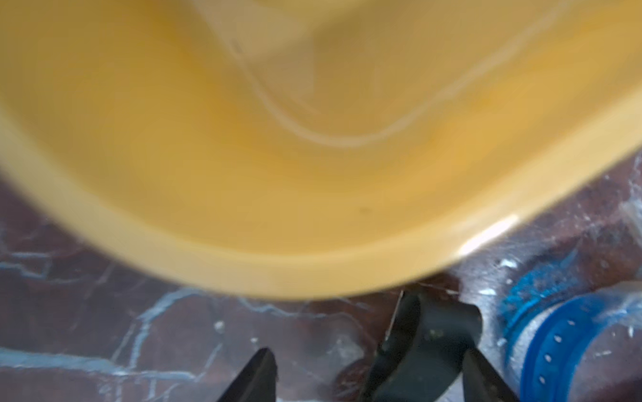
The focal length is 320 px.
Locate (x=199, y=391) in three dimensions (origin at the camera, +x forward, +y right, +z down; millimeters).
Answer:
(129, -43, 64)

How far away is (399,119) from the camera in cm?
9.4

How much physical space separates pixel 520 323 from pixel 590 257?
0.030 meters

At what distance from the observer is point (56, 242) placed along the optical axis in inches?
5.17

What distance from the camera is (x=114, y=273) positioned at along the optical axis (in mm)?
129

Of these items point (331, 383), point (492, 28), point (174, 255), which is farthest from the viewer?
point (331, 383)

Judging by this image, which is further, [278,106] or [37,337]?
[37,337]

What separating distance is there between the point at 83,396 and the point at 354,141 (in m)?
0.136

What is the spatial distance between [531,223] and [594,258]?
23 mm

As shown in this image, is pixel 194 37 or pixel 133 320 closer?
pixel 194 37

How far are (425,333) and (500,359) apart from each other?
0.039 m

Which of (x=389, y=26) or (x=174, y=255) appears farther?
(x=389, y=26)

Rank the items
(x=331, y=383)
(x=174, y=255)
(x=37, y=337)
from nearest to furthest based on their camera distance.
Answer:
1. (x=174, y=255)
2. (x=331, y=383)
3. (x=37, y=337)

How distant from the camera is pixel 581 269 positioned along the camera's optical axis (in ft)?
0.307

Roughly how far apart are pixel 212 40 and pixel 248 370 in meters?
0.087

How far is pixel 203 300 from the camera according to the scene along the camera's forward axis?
0.404 feet

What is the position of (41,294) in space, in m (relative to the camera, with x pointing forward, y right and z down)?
(0.136, -0.099, 0.031)

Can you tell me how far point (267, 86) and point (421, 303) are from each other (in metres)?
0.077

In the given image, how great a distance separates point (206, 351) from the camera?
12.6 cm

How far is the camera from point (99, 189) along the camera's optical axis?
47 mm

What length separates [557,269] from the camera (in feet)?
0.313

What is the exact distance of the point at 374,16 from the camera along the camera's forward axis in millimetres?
91

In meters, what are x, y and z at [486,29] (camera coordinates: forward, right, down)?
(0.085, 0.048, -0.047)
